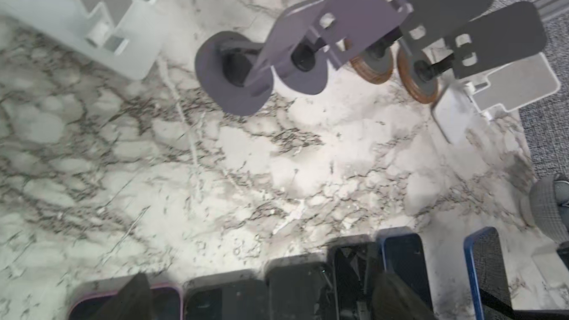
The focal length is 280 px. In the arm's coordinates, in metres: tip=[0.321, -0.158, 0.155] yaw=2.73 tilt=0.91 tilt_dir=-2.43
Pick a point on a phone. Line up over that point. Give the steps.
Phone: at (302, 287)
Where the gripper would land: (163, 258)
Error right in the picture ≈ 0.121 m
Error up in the picture ≈ -0.028 m
Picture right, in the arm's axes = (cos(yaw), sin(yaw)) = (cos(2.73), sin(2.73)) = (-0.916, 0.400)
Picture up, in the arm's axes = (-sin(yaw), cos(yaw)) = (-0.400, -0.916)
Move = error right × picture right + error up × picture up = 0.121 × (-0.916, 0.400) + (-0.028) × (-0.400, -0.916) = (-0.100, 0.074) m
New position = tip + move = (0.321, -0.158) + (-0.100, 0.074) = (0.221, -0.084) m
Length of the move = √((-0.100)² + 0.074²) = 0.124 m
Lined up before moving (within 0.02 m)? 0.124 ≥ 0.02, so no
